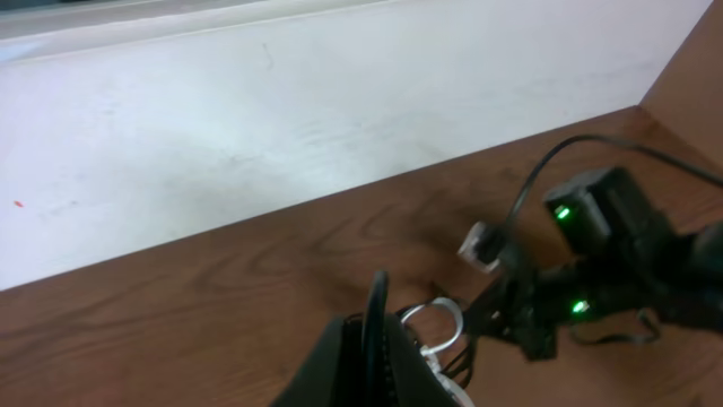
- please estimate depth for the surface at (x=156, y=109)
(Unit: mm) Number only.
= 461
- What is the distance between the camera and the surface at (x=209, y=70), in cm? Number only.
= 45.2
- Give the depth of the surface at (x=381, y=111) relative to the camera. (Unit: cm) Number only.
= 61.2
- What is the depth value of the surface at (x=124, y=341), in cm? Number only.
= 54.4
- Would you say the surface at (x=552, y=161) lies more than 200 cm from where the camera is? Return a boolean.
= False
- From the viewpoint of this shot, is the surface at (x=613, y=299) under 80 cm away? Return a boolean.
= True
